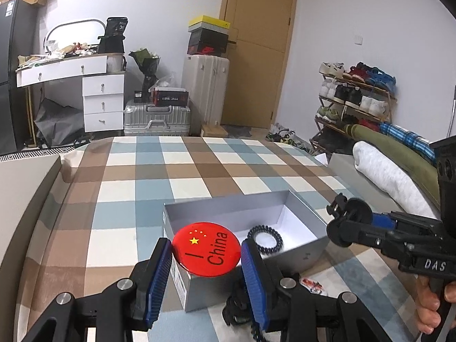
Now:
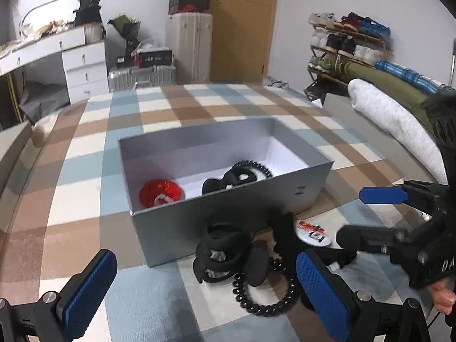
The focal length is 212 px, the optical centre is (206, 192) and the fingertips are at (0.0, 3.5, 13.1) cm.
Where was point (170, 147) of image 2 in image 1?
[204, 213]
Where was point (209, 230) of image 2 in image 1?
[240, 288]
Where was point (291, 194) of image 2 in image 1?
[299, 259]
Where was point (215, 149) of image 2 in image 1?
[238, 215]
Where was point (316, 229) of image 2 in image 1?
[315, 285]
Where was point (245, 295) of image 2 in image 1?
[260, 335]
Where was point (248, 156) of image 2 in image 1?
[264, 220]
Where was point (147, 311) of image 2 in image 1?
out of view
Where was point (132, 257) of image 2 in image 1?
[170, 304]
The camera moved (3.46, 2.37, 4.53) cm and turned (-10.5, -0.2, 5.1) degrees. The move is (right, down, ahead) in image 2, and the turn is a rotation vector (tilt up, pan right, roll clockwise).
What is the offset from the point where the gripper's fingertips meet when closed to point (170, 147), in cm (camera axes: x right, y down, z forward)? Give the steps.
In image 1: (204, 213)
Lens distortion: small
Without the rotation = (204, 213) rotated by (10.5, 0.2, -5.1) degrees = (205, 174)
Shift in x = 205 - 170 = 35 px
Pixels from centre = 205 - 206 = -1 px
Depth = (focal length * move right - pixels from centre * move ahead) / shift = (212 * 3.46 - (-1) * 4.53) / 35 = (733.52 - (-4.53)) / 35 = 738.05 / 35 = 21.1 cm
Right of the camera ~ -3.7 cm
Down from the camera ~ -4.6 cm
Offset = (right, down, depth) - fingertips = (-3.7, -4.6, 21.1) - (0.0, 3.5, 13.1) = (-3.7, -8.1, 8.0) cm
Is that point where the fingertips would close? no
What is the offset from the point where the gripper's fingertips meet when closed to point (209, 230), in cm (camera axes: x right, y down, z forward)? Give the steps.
In image 1: (240, 288)
Lens distortion: too large to triangulate
Depth by eye ~ 13.7 cm
Right of the camera = (x - centre x) * depth / focal length = (209 - 206) * 13.7 / 212 = 0.2 cm
Down from the camera = (y - centre y) * depth / focal length = (230 - 192) * 13.7 / 212 = 2.5 cm
Offset = (right, down, depth) - fingertips = (0.2, 2.5, 13.7) - (0.0, 3.5, 13.1) = (0.2, -1.0, 0.6) cm
Is that point where the fingertips would close? maybe
